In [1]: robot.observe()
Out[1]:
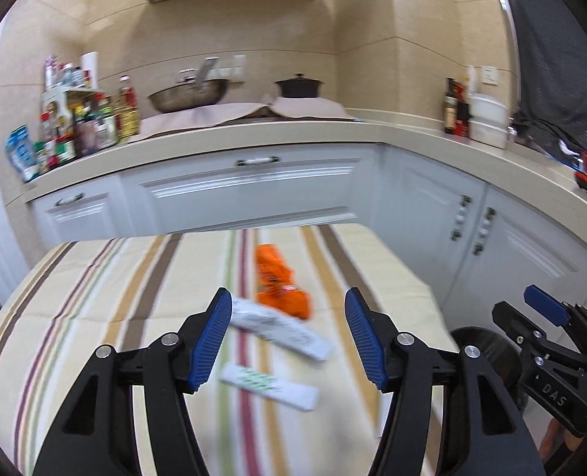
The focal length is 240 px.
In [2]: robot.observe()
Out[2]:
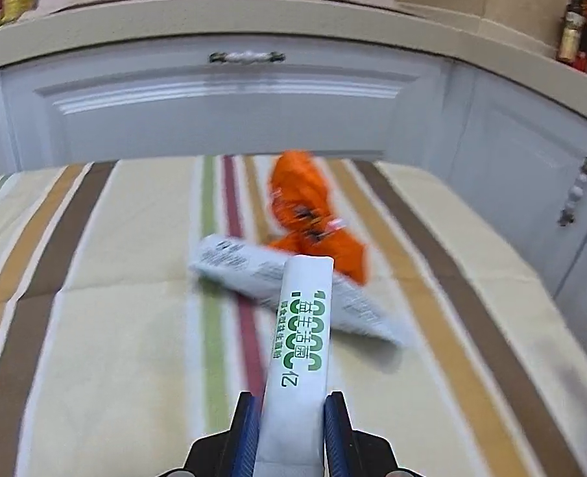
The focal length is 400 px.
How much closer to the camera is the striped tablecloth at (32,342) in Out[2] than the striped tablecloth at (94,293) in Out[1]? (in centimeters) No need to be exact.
8
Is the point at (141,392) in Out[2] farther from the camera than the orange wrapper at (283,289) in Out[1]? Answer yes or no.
No.
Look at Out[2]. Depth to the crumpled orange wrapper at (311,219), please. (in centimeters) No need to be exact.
25
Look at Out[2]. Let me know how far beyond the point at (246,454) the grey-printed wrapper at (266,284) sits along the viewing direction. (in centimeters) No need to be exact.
13
